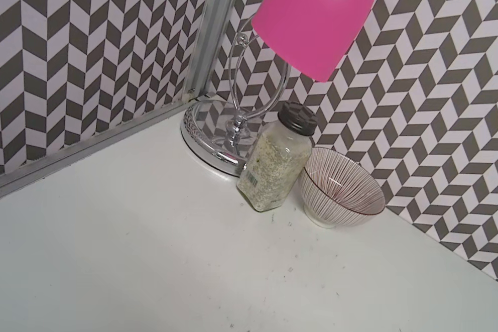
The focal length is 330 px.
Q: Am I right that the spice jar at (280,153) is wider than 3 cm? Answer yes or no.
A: yes
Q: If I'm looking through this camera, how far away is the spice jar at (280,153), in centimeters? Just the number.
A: 35.5
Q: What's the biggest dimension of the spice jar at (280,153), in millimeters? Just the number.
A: 119
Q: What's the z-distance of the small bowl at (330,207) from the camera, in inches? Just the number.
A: 15.1
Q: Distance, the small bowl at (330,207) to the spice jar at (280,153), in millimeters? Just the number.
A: 84
